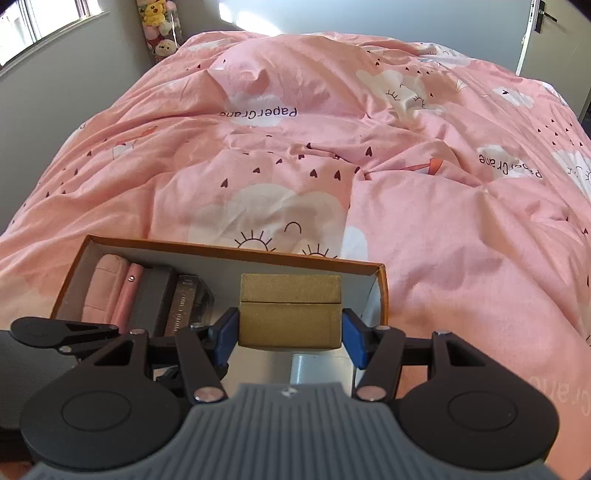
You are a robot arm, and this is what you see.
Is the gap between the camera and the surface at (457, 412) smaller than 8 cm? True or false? true
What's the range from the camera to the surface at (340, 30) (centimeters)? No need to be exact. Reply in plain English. The camera is separated from the surface at (340, 30) by 135 cm.
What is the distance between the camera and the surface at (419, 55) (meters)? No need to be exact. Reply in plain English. The surface at (419, 55) sits 0.74 m from the camera.
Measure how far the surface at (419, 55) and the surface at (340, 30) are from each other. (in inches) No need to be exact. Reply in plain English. The Euclidean distance from the surface at (419, 55) to the surface at (340, 30) measures 37 in.
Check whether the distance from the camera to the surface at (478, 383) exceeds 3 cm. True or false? true
